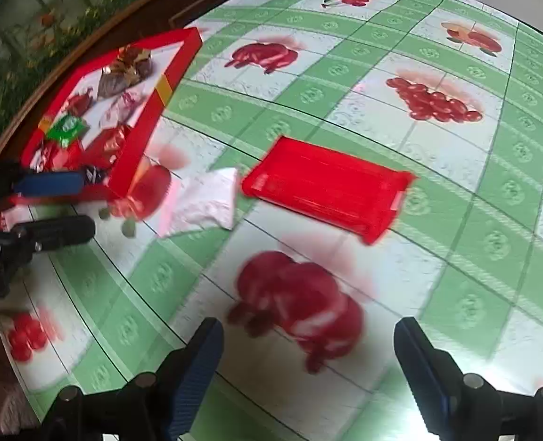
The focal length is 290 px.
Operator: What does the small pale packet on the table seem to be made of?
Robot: Thin, shiny plastic
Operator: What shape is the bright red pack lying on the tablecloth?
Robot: A flat rectangle
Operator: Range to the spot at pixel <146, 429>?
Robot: 53 millimeters
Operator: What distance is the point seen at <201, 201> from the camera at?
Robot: 205 millimeters
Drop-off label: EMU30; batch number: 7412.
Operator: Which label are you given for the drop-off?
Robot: The drop-off label is EMU30.
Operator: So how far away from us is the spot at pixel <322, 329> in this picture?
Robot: 162 millimeters
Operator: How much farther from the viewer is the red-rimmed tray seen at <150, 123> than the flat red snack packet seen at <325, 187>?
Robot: 92 millimeters
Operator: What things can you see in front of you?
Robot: I can see a red pack, a small pale packet, and a tray of assorted small items on a patterned tablecloth, along with black gripper parts.
